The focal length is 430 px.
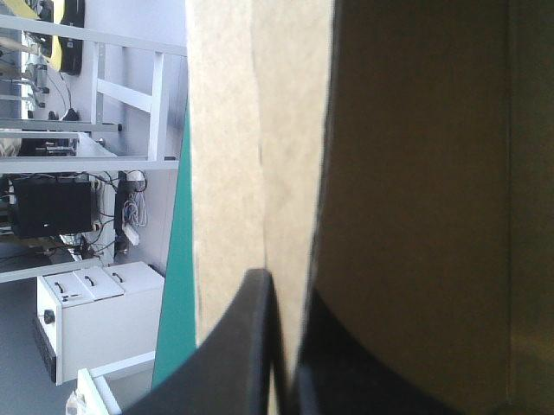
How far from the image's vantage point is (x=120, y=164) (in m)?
2.43

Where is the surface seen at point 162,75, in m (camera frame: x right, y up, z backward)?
(-0.657, 0.655, -2.538)

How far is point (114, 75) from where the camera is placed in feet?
10.78

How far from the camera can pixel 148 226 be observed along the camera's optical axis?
300.1 centimetres

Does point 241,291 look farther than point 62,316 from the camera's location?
No

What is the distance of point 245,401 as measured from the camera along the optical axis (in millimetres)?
61

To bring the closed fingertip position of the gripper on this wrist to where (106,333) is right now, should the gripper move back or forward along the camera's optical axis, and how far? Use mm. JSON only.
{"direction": "forward", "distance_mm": 2473}

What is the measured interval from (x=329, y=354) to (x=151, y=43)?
8.446 ft

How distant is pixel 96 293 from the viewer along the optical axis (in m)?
2.61

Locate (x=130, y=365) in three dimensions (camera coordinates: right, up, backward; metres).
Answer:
(-0.641, -0.803, -1.932)

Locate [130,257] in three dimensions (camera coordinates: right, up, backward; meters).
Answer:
(-1.085, -0.539, -3.255)

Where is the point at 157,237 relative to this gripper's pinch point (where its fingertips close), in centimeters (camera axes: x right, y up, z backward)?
(-78.0, -31.4, -276.7)

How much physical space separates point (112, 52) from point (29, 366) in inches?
93.43

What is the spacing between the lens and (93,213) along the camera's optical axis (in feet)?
11.14

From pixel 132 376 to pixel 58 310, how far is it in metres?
0.77

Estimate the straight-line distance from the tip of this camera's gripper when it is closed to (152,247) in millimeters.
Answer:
2978

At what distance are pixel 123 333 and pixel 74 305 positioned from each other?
0.36 metres

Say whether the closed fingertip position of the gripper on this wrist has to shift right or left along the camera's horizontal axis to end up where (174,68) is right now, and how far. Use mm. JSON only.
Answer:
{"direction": "left", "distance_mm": 620}

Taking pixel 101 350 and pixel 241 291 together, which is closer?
pixel 241 291

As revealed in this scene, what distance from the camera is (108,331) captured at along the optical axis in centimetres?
259.8

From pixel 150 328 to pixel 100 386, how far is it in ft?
3.10

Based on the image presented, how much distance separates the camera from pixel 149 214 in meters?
2.98

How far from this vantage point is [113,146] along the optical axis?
3416 mm

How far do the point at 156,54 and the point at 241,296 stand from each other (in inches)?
104.61
